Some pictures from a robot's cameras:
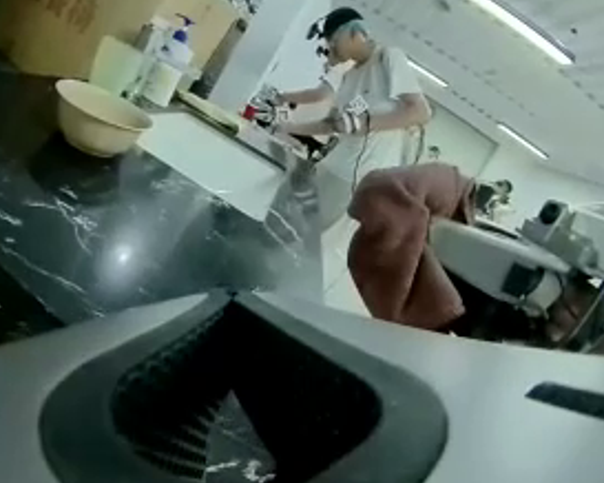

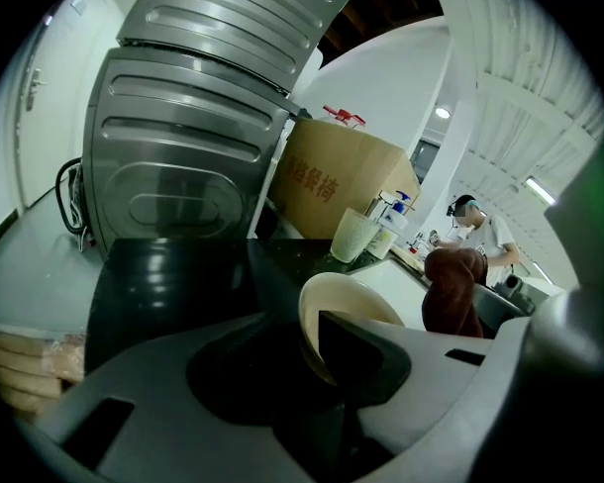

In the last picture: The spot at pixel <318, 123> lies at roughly 533mm from the camera.
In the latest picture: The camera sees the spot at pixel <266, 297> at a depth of 161mm.
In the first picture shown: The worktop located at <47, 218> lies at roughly 197mm from the camera.
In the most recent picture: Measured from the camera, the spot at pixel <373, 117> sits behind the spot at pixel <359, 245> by 574mm.
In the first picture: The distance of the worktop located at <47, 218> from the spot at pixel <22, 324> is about 81mm.
